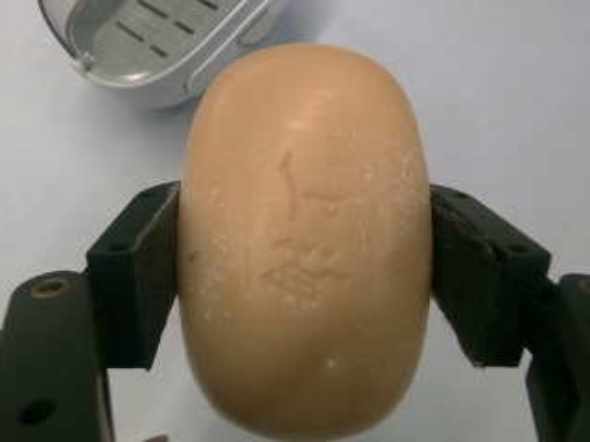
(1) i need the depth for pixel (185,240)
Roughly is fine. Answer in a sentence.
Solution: It's about 84 millimetres away.
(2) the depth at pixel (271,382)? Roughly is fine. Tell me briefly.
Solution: 76 millimetres or so.
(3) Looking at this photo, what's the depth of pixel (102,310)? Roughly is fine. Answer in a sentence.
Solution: I'd estimate 71 millimetres.
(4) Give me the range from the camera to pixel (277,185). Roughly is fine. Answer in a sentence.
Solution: It's about 77 millimetres away.
